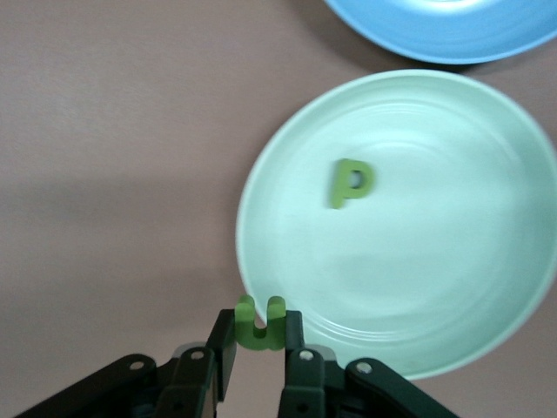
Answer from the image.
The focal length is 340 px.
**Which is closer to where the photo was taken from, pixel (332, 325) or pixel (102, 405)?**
pixel (102, 405)

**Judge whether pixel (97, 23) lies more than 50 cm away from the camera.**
No.

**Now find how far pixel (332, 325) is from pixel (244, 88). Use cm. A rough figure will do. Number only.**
17

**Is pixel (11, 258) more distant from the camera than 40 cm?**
No.

